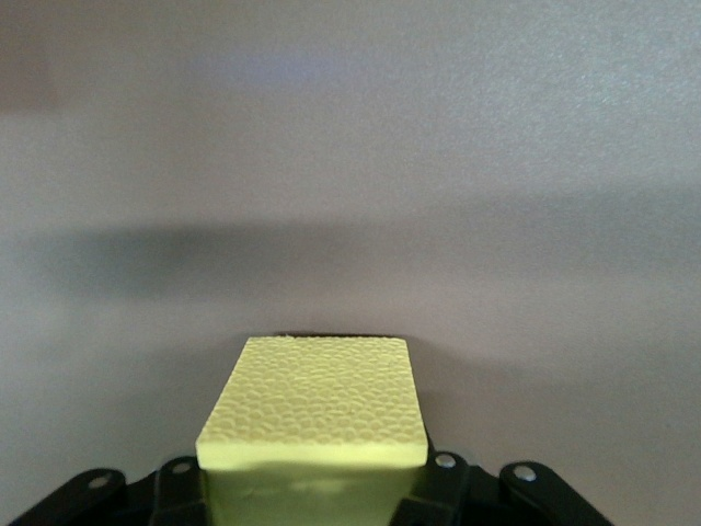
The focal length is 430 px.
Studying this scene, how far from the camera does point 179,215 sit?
170mm

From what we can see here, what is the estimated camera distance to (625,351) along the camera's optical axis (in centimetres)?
16.0

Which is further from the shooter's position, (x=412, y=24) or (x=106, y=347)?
(x=106, y=347)

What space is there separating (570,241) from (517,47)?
0.070 m

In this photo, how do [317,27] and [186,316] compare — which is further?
[186,316]

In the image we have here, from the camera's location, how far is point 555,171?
0.149 meters

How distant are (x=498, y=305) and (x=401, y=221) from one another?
4.9cm

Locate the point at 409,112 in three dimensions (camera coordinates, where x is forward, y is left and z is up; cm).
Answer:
(15.0, -2.0, 5.4)

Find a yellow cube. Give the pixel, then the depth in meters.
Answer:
(319, 411), 0.117 meters

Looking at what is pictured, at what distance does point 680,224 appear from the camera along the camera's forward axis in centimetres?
14.7

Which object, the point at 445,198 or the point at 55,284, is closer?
the point at 445,198

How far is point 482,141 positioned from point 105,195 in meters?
0.149

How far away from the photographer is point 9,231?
0.181 m

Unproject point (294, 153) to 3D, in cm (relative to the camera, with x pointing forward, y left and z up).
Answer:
(15.9, 2.2, 4.1)

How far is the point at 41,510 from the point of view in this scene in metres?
0.095

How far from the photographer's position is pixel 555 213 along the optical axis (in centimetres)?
15.2

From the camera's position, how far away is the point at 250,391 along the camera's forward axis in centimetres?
12.6

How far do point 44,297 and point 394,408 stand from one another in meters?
0.165
